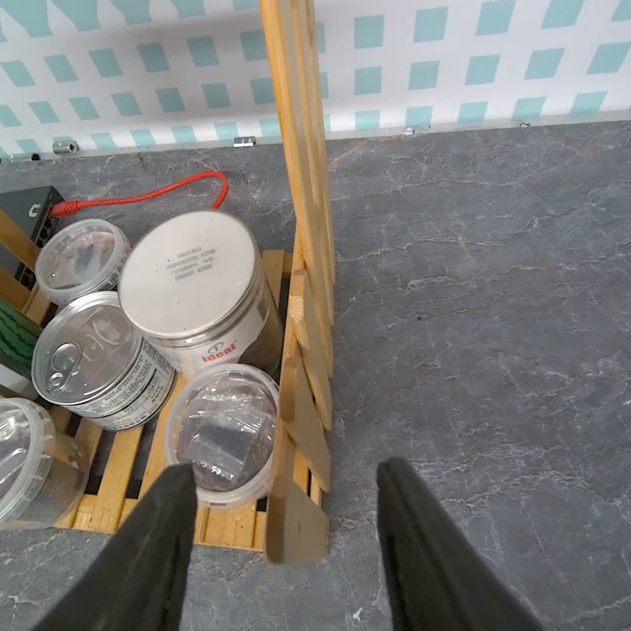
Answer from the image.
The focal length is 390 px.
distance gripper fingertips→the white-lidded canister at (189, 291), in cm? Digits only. 14.6
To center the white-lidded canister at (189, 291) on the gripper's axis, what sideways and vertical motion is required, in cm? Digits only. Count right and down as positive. [-5.7, 2.1]
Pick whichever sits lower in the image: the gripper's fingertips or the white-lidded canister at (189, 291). the gripper's fingertips
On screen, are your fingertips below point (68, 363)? yes
